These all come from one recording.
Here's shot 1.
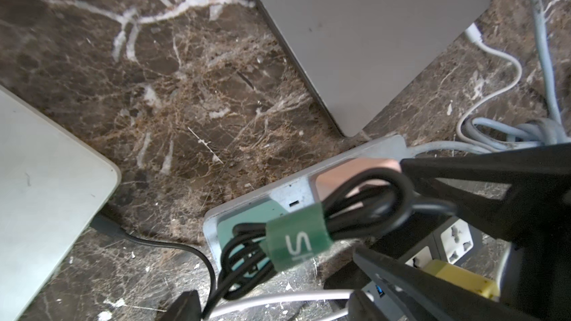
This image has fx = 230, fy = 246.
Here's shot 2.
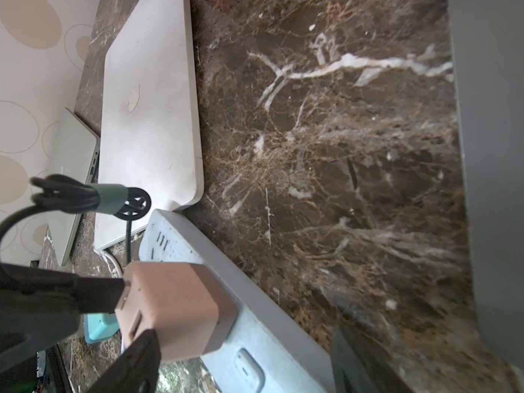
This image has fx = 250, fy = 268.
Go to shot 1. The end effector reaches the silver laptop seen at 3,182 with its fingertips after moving 151 mm left, 27 mm up and 50 mm forward.
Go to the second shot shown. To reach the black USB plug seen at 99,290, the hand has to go left.
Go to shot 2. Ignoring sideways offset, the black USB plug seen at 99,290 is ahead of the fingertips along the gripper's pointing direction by 15 mm.
